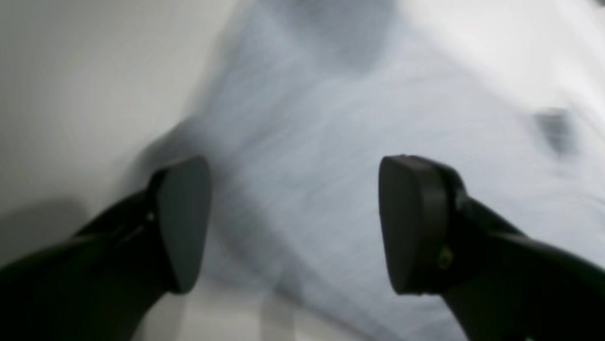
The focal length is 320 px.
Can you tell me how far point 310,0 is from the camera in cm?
29.2

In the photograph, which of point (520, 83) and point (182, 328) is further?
point (520, 83)

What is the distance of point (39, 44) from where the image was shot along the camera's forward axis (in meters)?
0.189

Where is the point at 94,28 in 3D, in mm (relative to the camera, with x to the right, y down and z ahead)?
(-132, -90, 205)

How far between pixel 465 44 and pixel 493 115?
0.089m

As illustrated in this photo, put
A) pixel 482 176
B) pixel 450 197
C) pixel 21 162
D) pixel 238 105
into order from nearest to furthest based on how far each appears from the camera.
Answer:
pixel 450 197, pixel 21 162, pixel 238 105, pixel 482 176

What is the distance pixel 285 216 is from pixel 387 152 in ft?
0.383

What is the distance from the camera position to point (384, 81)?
0.309m

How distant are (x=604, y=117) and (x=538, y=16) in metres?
0.214

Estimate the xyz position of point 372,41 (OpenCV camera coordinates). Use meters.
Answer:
(0.067, -0.124, 0.314)

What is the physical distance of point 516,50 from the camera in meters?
0.428

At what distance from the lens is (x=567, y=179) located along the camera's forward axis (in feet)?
1.362

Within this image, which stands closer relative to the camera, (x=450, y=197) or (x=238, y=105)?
(x=450, y=197)

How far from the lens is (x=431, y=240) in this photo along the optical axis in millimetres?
76

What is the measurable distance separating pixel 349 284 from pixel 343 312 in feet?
0.066

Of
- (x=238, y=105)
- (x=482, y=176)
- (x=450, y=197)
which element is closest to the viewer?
(x=450, y=197)

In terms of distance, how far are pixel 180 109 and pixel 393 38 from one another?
0.225 meters

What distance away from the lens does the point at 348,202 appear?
261mm

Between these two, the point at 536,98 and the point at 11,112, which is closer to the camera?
the point at 11,112

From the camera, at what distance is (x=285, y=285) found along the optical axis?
0.221 meters

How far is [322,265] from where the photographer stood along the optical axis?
0.778ft

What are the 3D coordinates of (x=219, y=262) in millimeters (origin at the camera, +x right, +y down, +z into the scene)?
(-53, 59, 205)

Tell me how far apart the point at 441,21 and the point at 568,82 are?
0.852 ft
